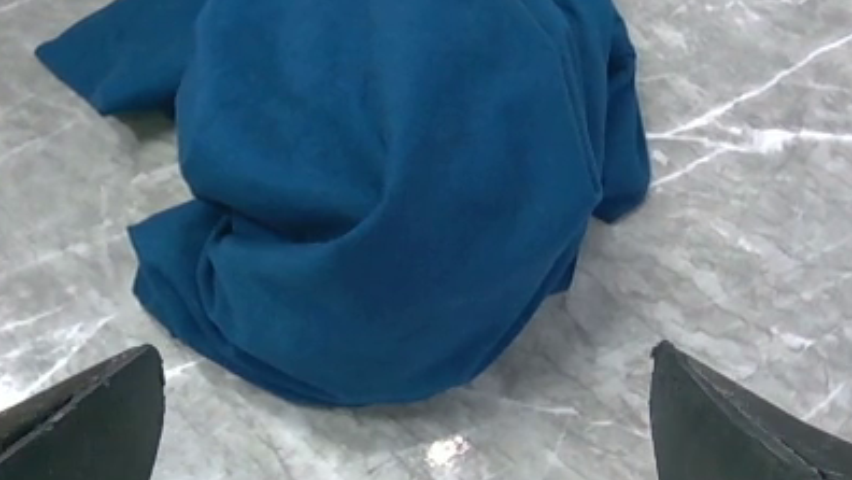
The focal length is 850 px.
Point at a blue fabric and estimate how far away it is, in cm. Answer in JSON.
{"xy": [399, 85], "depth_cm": 28.3}
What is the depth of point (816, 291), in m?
0.369
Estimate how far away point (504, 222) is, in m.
0.291
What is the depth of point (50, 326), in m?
0.389
